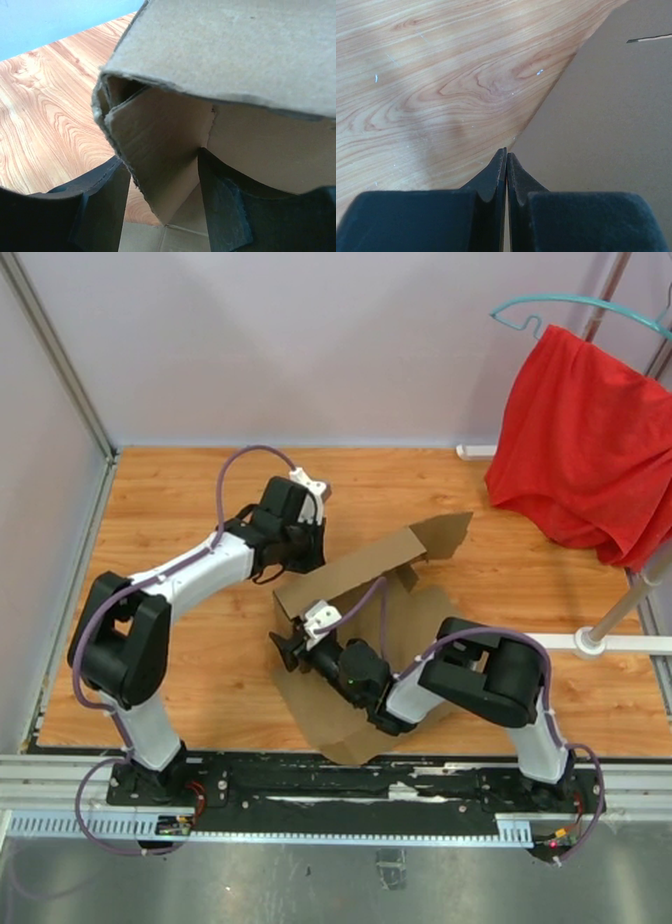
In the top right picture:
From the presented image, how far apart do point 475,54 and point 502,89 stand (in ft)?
0.151

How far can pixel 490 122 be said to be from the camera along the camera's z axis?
0.743 feet

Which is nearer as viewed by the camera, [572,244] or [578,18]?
[572,244]

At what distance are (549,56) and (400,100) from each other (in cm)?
16.5

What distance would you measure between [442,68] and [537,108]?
0.111 meters

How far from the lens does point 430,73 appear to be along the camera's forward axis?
0.201 m

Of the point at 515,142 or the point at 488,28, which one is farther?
the point at 515,142

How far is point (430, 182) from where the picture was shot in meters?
0.220

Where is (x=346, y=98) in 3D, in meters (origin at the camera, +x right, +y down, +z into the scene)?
(-0.147, -0.027, 0.185)

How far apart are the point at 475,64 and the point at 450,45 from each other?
0.030 meters

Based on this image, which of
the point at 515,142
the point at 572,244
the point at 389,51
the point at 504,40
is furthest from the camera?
the point at 515,142

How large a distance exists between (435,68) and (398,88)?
0.130ft

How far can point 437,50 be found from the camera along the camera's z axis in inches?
7.83

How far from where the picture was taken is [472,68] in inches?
8.31

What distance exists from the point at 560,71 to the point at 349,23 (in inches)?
8.27

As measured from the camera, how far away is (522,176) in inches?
3.74

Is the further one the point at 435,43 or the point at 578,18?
the point at 578,18

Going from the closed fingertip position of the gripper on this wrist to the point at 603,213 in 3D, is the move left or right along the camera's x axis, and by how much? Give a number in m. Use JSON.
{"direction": "right", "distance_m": 0.016}

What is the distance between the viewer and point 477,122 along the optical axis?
0.222 metres

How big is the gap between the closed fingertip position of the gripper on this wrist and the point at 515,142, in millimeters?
87

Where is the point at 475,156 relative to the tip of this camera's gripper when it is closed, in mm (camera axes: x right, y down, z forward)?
(-34, 13, 79)

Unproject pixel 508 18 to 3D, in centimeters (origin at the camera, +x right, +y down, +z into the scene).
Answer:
(0.1, -11.4, 21.2)

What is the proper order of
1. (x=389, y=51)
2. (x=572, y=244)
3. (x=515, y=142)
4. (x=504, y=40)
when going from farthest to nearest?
(x=515, y=142) → (x=504, y=40) → (x=389, y=51) → (x=572, y=244)

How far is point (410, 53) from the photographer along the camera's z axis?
0.193 m

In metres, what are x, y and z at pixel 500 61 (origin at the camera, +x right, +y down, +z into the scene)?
(-0.007, -0.070, 0.218)

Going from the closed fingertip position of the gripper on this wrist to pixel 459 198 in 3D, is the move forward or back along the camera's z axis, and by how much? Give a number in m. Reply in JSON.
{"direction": "back", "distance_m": 0.116}

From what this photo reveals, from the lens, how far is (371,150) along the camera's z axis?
0.199 meters
